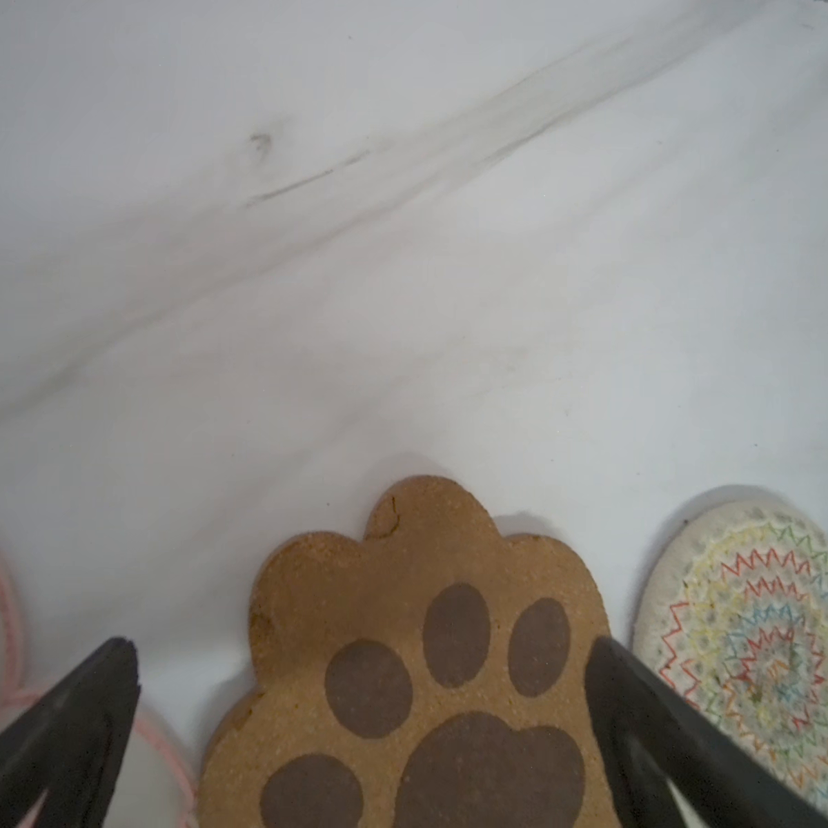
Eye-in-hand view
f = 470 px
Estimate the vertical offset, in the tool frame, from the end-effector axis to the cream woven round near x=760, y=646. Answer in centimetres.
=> down by 4.9 centimeters
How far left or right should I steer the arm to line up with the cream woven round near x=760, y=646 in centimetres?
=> right by 13.3 centimeters
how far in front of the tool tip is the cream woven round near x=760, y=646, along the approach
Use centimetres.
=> around 4.1 centimeters
